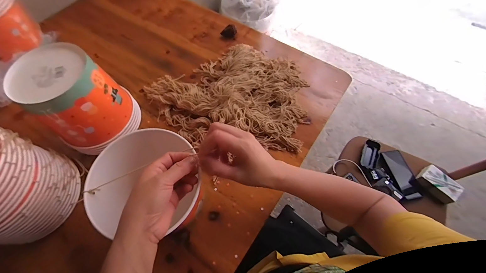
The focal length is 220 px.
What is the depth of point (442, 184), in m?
0.70
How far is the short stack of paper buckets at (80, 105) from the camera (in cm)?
43.7
